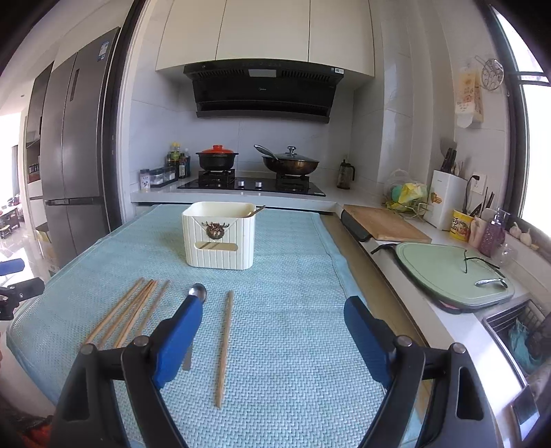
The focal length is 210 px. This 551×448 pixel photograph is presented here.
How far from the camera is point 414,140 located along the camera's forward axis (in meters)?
0.818

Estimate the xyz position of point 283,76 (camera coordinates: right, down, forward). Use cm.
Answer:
(6.5, -94.5, 96.8)

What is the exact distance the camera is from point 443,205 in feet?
2.197

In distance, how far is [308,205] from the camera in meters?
0.927

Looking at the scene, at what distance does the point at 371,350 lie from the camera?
0.072m

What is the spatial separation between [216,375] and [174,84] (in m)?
1.638

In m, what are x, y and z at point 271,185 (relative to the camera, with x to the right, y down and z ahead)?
(-0.005, -0.290, 1.145)

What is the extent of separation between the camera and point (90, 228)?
930 millimetres

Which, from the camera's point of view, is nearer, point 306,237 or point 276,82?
point 306,237

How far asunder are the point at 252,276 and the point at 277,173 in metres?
0.812

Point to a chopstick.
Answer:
[257,210]

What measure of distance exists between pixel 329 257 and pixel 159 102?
1.319m

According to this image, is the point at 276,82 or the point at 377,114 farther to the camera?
the point at 276,82

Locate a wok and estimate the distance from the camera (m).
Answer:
(291, 164), 1.038 m

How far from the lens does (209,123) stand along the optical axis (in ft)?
4.244

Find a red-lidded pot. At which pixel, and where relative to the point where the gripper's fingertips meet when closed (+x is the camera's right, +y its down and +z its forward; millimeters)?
(217, 159), offset (-303, -472, 959)

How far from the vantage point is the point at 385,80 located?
736mm

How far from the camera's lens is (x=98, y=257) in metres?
0.452

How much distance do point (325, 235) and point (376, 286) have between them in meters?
0.297

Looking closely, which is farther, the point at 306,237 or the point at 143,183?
the point at 143,183
